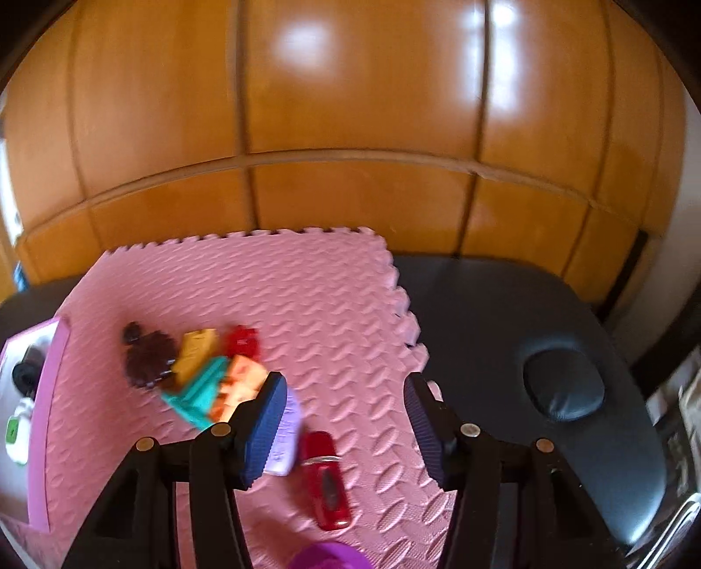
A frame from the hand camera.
**Question:** Estimate how far from the lens pixel (263, 189) is. Give it in mm. Reply in plain English.
**Answer:** That's 393 millimeters.

**Question:** If I'm looking through this camera, how far away is pixel (265, 251) (mm)? Reply in plain English.
**Answer:** 388 millimeters.

**Question:** What's the camera depth reading for pixel (306, 438) (mm)? Reply in plain English.
**Answer:** Around 169 millimeters.

**Question:** Not the pixel distance, the real one: how far is pixel (204, 154) from pixel (263, 189) (mm)? Reply in plain English.
**Answer:** I get 120 millimeters.

